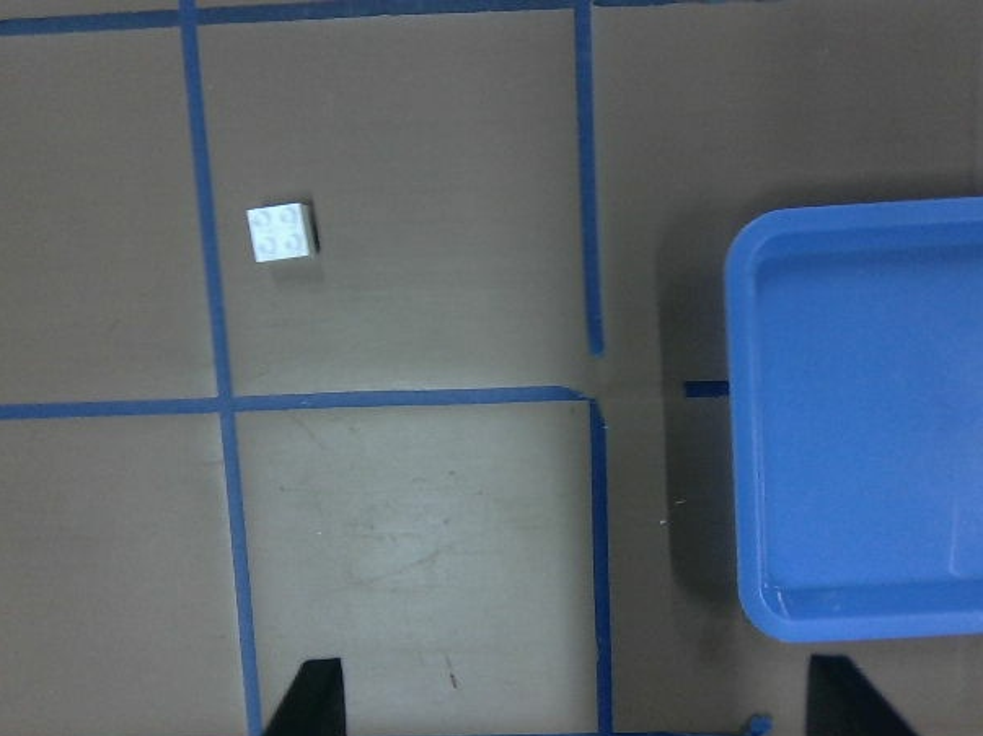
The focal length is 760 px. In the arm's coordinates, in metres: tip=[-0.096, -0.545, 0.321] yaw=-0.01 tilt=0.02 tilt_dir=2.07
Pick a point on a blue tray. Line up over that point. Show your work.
Blue tray: pixel (884, 318)
Spot straight below the gripper: (550, 435)
Offset right in the picture ~ 0.210 m
Offset up in the picture ~ 0.072 m
Picture right, in the arm's axes = (cos(yaw), sin(yaw)) = (cos(-0.01), sin(-0.01)) = (1.000, -0.010)
Picture up, in the arm's axes = (-sin(yaw), cos(yaw)) = (0.010, 1.000)
Move = offset right * picture right + offset up * picture up = 0.210 * (1.000, -0.010) + 0.072 * (0.010, 1.000) = (0.211, 0.070) m
Goal = tip + move = (-0.096, -0.545) + (0.211, 0.070) = (0.115, -0.475) m
Length of the move = sqrt(0.211**2 + 0.070**2) = 0.222 m
Already lined up (within 0.02 m)? 0.222 >= 0.02, so no
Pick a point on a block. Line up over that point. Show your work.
Block: pixel (279, 228)
Spot straight below the gripper: (550, 435)
Offset right in the picture ~ -0.166 m
Offset up in the picture ~ 0.133 m
Picture right, in the arm's axes = (cos(yaw), sin(yaw)) = (cos(-0.01), sin(-0.01)) = (1.000, -0.010)
Picture up, in the arm's axes = (-sin(yaw), cos(yaw)) = (0.010, 1.000)
Move = offset right * picture right + offset up * picture up = -0.166 * (1.000, -0.010) + 0.133 * (0.010, 1.000) = (-0.165, 0.135) m
Goal = tip + move = (-0.096, -0.545) + (-0.165, 0.135) = (-0.261, -0.410) m
Length of the move = sqrt((-0.165)**2 + 0.135**2) = 0.213 m
Already lined up (within 0.02 m)? 0.213 >= 0.02, so no
